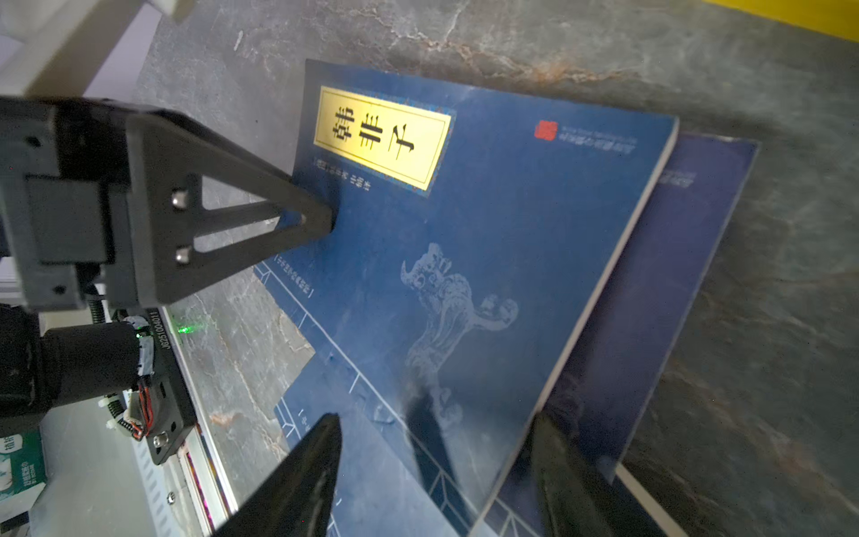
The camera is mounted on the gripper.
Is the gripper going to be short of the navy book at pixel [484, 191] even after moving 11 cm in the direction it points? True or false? false
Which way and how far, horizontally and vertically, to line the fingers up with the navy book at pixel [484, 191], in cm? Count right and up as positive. 2.1, 5.7
